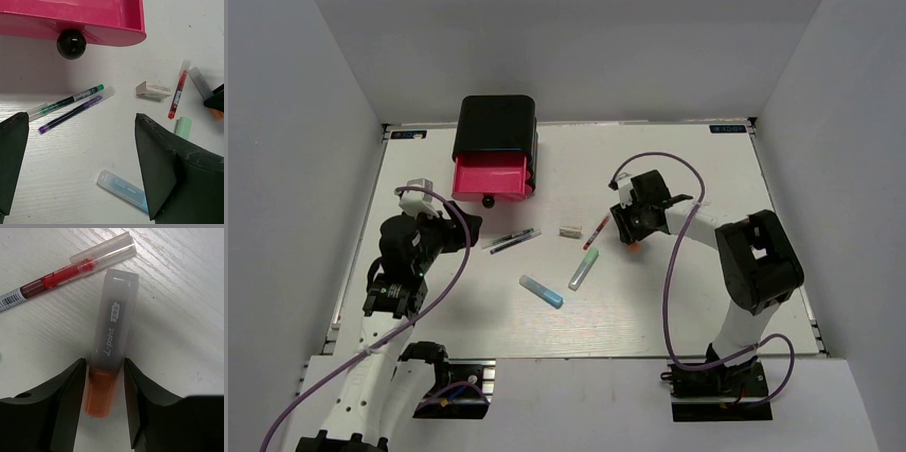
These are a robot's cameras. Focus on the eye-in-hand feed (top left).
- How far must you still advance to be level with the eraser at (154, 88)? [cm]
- 17.8cm
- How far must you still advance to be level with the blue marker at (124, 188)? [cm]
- 2.8cm
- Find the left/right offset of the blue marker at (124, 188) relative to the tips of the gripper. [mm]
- 56mm to the right
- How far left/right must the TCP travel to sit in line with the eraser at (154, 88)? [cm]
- 11.5cm to the right
